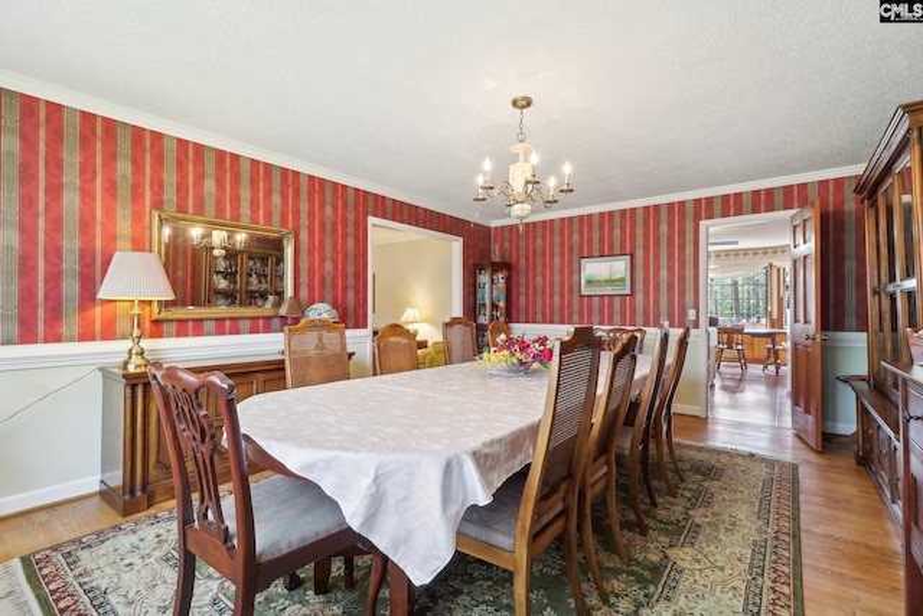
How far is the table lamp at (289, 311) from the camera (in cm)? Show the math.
Edge pixels: (291, 296), (291, 324)
True size ≈ 22.8 cm
Size in the image = 324 - 296 = 28 px
Focal length ≈ 440 px
Distance = focal length * true size / size in the image = 440 * 22.8 / 28 = 358.3 cm
